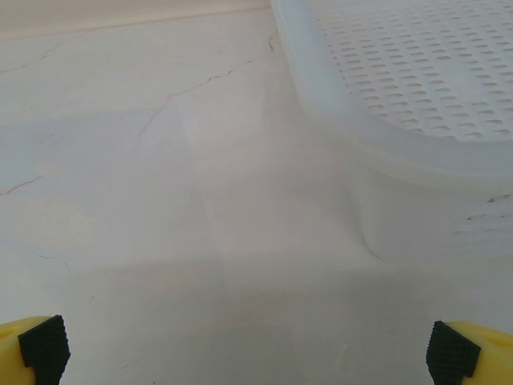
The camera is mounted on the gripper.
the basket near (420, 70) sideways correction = right: 12.3 centimeters
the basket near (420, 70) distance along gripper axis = 20.9 centimeters
